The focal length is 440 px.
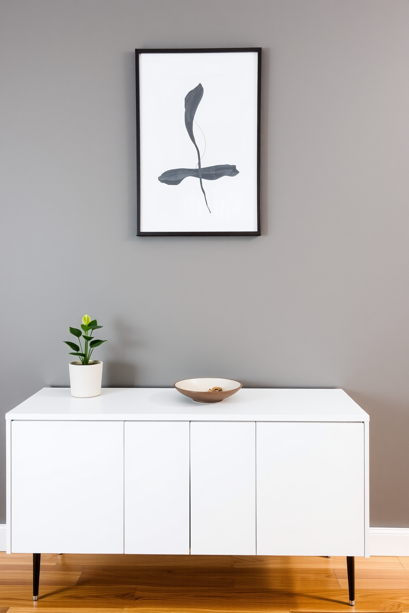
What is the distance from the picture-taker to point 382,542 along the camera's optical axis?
1.88 meters

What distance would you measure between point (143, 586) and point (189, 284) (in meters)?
1.21

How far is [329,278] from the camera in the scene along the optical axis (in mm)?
1867

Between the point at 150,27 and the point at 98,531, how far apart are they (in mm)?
1993

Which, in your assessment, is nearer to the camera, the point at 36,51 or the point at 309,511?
the point at 309,511

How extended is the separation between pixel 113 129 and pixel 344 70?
3.28ft

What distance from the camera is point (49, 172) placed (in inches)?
73.9

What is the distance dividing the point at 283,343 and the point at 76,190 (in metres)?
1.11

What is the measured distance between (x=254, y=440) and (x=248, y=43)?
1592 mm

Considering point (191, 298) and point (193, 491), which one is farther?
point (191, 298)

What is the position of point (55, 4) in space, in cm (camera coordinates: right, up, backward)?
(-63, 127, -184)

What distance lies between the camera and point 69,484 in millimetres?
1544

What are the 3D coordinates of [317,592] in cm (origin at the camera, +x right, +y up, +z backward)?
(43, -108, -165)

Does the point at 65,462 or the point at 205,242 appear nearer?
the point at 65,462

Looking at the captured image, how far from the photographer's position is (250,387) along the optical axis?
6.24 ft

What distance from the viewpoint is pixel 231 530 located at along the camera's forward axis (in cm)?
154

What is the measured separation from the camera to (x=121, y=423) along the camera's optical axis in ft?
5.04

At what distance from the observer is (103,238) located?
1.89 metres

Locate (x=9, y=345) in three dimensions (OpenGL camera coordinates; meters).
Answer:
(-0.85, -0.17, -1.92)

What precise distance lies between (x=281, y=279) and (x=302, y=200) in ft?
1.14

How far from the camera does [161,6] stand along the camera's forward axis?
72.1 inches
